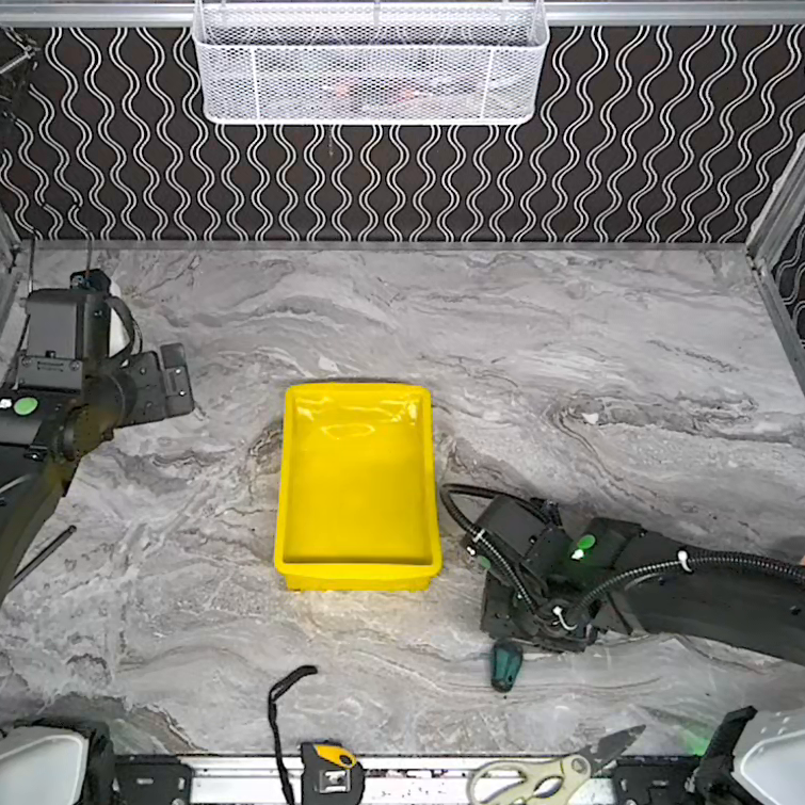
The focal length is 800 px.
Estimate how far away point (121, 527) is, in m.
0.942
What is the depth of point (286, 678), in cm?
83.3
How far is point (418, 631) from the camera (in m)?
0.869
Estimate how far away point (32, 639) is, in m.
0.859
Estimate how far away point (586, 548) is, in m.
0.640
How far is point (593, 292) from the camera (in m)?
1.176
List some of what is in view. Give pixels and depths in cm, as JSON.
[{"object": "beige handled scissors", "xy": [527, 797], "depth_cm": 75.9}, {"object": "white wire mesh basket", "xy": [404, 49], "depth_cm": 61.2}, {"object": "yellow plastic bin", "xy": [358, 499], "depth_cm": 97.1}, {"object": "black yellow tape measure", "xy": [333, 776], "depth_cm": 74.7}]
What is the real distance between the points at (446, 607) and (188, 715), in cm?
29.4
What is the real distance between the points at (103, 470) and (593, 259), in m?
0.774
